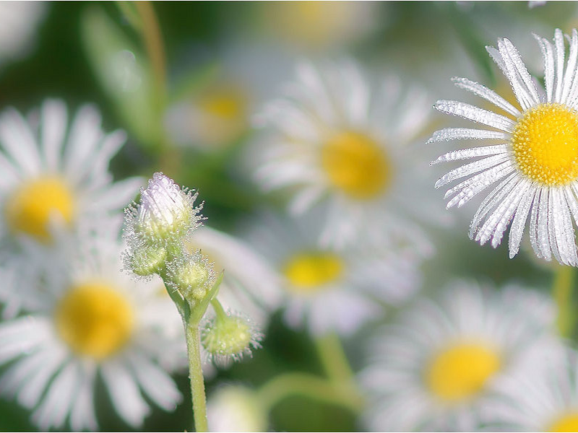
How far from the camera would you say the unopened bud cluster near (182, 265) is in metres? 0.084
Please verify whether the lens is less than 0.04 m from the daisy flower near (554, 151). No
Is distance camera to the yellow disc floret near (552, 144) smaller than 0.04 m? No
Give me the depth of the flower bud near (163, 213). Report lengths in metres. 0.087
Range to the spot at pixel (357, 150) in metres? 0.127
